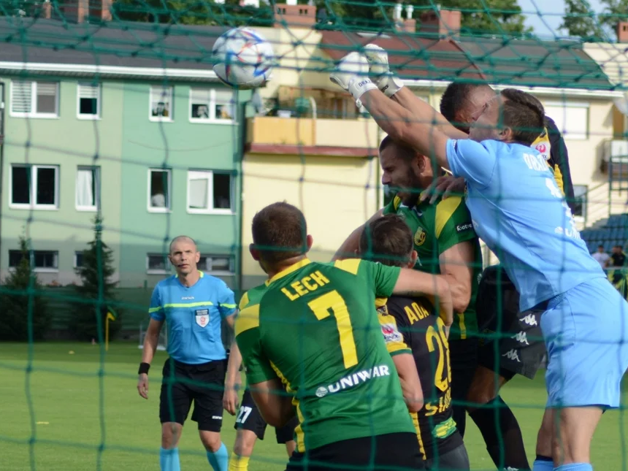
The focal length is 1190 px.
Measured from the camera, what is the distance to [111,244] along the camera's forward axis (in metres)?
38.1

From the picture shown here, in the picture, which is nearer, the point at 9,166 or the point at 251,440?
the point at 251,440

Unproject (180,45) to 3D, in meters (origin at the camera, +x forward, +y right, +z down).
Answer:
(8.15, -0.91, -1.30)

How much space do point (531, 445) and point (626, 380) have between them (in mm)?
11045

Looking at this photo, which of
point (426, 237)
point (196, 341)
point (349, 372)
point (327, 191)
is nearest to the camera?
point (349, 372)

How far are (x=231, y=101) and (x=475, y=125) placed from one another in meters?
1.71

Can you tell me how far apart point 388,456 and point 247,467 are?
4314 millimetres

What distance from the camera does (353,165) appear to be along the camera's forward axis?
34.0 m

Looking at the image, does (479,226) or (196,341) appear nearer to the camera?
(479,226)

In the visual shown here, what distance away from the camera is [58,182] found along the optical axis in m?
35.6

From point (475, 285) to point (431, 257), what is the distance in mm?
250

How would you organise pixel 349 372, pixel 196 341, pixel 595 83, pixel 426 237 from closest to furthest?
pixel 349 372 < pixel 426 237 < pixel 595 83 < pixel 196 341

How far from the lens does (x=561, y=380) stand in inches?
175

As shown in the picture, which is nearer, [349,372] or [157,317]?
[349,372]

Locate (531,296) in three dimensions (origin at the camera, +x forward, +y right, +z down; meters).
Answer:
(4.55, 0.84, 0.23)

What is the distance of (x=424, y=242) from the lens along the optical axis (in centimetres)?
525

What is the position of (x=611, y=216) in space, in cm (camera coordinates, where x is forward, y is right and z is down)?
(3129, 788, -50)

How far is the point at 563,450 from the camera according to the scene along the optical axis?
4.43 metres

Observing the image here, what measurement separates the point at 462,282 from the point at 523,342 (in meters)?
0.62

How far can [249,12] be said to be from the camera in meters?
7.84

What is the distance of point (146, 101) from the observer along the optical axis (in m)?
36.6

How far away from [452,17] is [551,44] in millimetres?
22672

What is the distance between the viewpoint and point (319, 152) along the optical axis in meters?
28.9
